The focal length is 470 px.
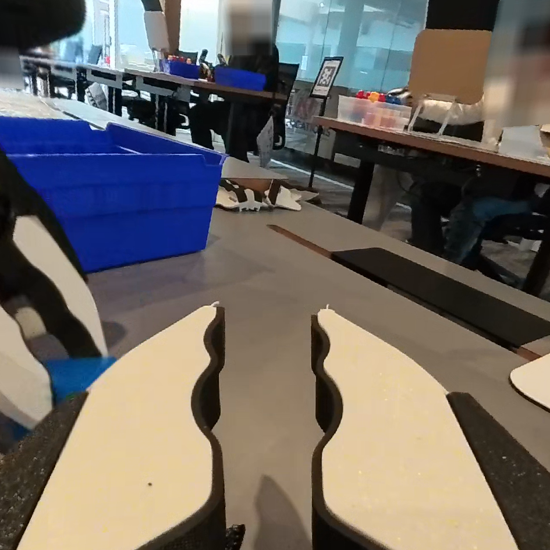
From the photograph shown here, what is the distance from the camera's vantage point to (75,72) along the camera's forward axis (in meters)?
4.982

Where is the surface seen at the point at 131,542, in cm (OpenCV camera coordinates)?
(-2.0, 3.8, 5.9)

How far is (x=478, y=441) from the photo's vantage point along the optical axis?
7.9cm

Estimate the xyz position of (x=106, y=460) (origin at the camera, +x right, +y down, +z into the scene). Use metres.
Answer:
(-0.028, 0.031, 0.073)

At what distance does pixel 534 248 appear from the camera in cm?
385.1

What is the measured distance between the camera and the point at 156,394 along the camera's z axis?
89 millimetres

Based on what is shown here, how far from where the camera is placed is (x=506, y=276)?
8.624ft

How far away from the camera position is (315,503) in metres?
0.067

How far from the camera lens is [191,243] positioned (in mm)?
510

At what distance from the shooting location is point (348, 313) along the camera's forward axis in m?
0.435

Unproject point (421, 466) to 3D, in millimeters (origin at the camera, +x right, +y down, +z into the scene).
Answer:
(24, 32, 73)

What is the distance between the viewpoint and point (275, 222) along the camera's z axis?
2.325 feet
